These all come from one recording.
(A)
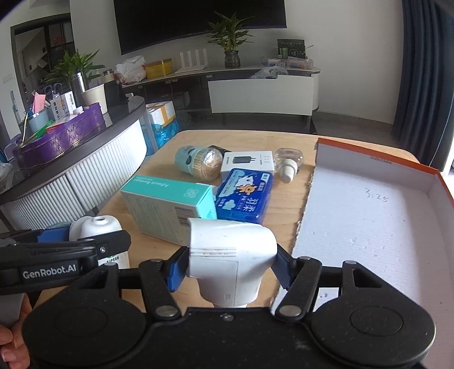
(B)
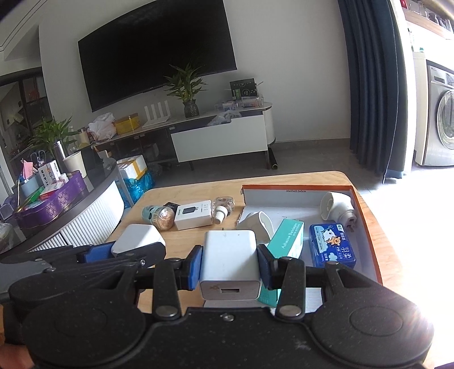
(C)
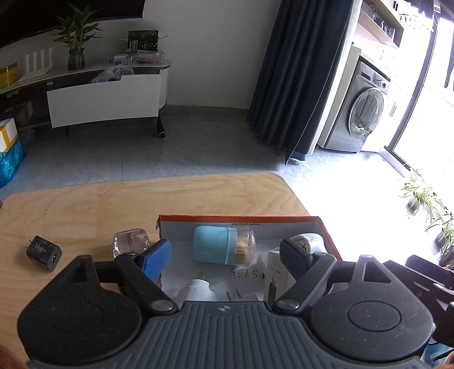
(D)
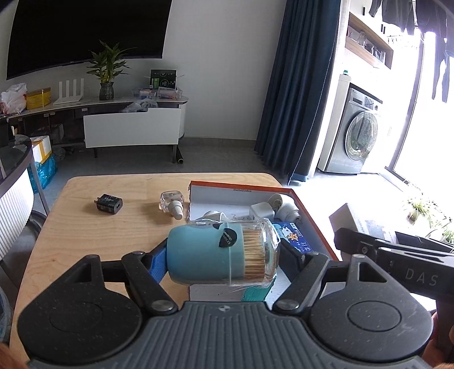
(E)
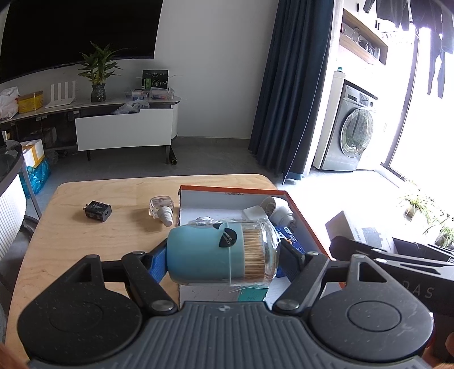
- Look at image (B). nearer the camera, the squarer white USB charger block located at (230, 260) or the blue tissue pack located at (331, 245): squarer white USB charger block
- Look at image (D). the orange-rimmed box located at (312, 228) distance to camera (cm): 36.7
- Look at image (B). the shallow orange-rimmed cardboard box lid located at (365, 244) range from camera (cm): 25.3
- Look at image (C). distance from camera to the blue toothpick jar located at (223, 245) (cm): 22.5
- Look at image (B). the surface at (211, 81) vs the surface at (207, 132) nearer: surface at (207, 132)
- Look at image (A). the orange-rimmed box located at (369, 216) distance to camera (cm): 22.3
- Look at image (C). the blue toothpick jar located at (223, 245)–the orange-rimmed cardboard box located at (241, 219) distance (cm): 5.2
